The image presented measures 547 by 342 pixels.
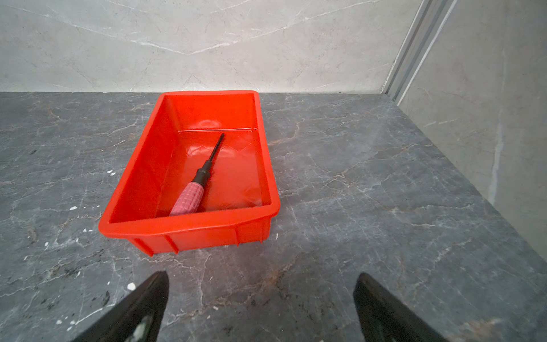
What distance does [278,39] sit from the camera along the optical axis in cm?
36.9

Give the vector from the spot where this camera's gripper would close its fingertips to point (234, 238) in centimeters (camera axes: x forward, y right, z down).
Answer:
(8.0, -2.7, 0.9)

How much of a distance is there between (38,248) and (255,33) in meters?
0.410

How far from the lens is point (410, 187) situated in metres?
0.245

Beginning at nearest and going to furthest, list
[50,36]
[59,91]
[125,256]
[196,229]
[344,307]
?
[196,229] → [344,307] → [125,256] → [50,36] → [59,91]

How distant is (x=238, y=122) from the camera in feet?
0.985

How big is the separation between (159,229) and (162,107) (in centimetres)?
17.2

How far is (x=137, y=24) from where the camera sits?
342 mm

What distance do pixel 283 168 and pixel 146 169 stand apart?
15.9 cm

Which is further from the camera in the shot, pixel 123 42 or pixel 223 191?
pixel 123 42

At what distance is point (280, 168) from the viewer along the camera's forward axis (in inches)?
10.25

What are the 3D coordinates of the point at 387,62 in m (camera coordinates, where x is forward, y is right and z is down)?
(0.411, 0.265, -0.215)

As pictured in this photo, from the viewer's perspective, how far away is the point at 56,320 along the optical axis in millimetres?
148

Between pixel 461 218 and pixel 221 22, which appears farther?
pixel 221 22

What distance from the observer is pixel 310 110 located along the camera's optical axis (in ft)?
1.188

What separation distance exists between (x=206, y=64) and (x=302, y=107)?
210 mm

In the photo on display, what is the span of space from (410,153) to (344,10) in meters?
0.266

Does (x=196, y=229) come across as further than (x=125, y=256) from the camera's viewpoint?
No

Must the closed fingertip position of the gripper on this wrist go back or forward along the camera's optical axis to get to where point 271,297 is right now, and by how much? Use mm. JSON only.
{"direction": "forward", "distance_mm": 68}

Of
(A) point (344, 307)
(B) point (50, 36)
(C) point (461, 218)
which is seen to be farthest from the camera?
(B) point (50, 36)

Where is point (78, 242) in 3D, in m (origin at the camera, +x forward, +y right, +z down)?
(0.188, -0.183, 0.067)

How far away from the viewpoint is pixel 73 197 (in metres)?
0.223

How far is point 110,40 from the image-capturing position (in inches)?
13.95

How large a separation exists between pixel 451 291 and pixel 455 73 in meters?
0.336

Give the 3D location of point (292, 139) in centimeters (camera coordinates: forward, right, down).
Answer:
(30.2, 4.4, -4.4)

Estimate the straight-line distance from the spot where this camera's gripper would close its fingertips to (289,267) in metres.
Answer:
0.094

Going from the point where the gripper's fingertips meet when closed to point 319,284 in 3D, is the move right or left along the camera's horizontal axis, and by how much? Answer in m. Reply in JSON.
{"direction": "right", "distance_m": 0.050}
